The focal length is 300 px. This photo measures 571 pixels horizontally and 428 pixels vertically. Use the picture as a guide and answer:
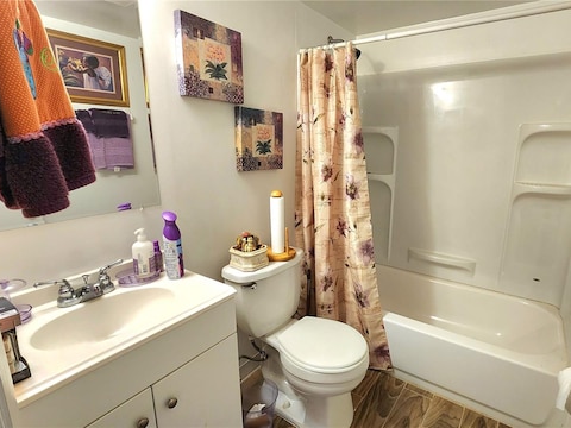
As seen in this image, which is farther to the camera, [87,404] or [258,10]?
[258,10]

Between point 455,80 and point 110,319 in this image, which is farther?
point 455,80

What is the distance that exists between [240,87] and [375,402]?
1.75 metres

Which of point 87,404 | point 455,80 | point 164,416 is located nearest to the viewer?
point 87,404

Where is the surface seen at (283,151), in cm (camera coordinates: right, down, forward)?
(0, -36, 178)

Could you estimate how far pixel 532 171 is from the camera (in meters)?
1.74

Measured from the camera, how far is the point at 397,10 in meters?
1.80

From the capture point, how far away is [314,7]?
1.83 metres

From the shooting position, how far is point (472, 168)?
194 cm

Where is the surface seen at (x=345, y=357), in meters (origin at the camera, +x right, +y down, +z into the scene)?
(0.27, 0.62, 1.28)

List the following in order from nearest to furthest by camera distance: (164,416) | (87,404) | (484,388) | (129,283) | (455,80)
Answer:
(87,404) < (164,416) < (129,283) < (484,388) < (455,80)

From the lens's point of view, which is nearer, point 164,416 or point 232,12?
point 164,416

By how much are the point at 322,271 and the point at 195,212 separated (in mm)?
779

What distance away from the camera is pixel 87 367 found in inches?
30.5

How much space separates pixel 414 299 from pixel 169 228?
74.1 inches

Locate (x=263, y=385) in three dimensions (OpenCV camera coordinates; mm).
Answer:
(-106, 931, 1673)

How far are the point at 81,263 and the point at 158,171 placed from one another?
41 centimetres

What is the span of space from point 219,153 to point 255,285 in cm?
63

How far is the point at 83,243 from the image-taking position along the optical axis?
3.70 ft

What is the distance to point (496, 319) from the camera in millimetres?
1935

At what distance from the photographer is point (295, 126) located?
1.82m

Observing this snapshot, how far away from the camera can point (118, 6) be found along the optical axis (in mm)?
1120

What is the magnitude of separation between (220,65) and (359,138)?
2.49 feet
